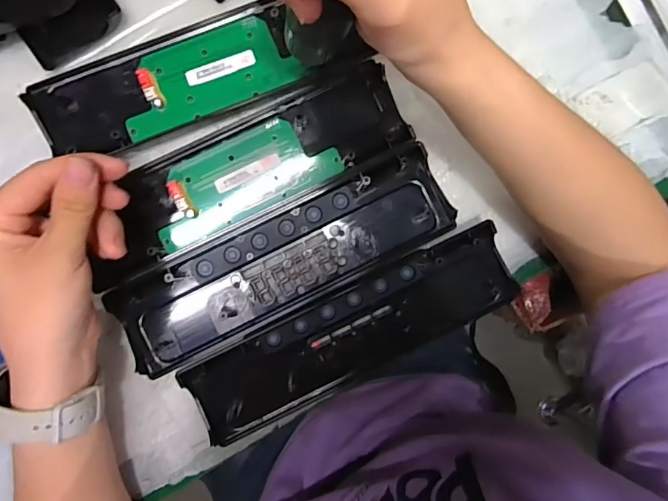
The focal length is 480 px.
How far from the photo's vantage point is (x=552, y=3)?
362 mm

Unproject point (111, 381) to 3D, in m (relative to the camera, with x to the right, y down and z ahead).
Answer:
(-0.160, 0.095, 0.344)

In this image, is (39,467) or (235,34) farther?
(235,34)

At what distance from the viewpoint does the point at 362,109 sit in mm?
350

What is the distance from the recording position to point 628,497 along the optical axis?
22.3 centimetres

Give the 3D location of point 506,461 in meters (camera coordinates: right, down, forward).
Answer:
(0.102, 0.125, 0.282)

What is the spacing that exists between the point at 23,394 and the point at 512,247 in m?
0.335

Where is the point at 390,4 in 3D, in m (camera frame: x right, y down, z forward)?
(0.019, -0.085, 0.166)

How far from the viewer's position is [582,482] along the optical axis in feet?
0.795

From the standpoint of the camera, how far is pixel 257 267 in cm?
34.7

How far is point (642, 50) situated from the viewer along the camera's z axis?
1.197 ft

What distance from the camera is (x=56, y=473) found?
268 mm

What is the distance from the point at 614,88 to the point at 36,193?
1.301ft

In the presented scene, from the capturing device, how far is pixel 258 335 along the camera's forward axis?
13.57 inches

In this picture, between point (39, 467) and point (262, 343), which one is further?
point (262, 343)

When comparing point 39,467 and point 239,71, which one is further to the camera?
point 239,71

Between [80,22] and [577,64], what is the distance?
36.2cm

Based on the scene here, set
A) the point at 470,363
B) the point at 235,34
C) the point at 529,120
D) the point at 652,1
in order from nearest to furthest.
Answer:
the point at 529,120 → the point at 235,34 → the point at 652,1 → the point at 470,363

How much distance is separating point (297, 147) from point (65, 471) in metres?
0.246

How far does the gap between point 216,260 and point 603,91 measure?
31.7 cm

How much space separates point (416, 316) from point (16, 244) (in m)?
0.260

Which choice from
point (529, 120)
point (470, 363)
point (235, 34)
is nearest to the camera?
point (529, 120)

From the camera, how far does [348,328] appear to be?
355 millimetres
